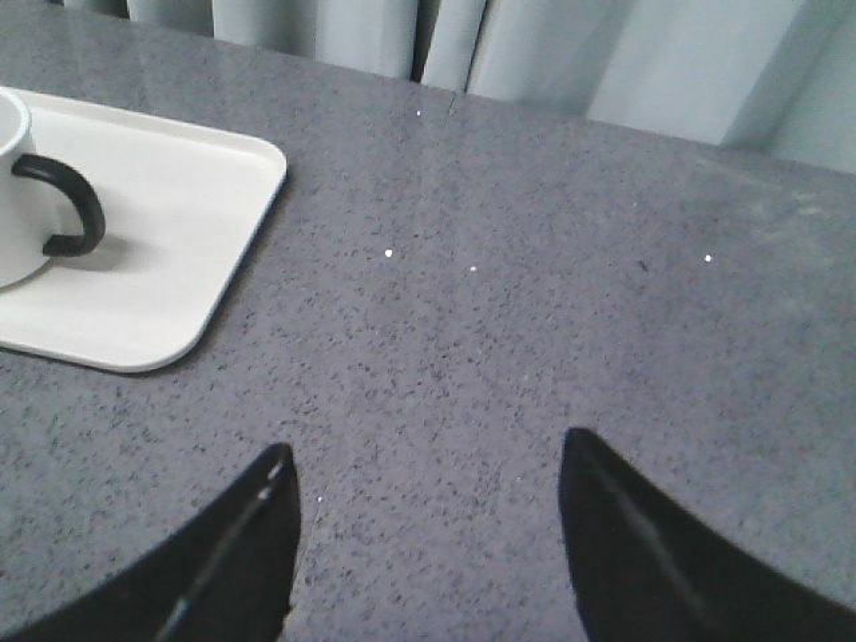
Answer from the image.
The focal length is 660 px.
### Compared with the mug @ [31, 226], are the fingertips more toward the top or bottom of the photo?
Bottom

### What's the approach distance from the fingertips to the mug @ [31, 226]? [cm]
Approx. 25.8 cm

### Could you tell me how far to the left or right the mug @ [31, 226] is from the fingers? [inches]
8.7 in left

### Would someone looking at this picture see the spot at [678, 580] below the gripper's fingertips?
Yes

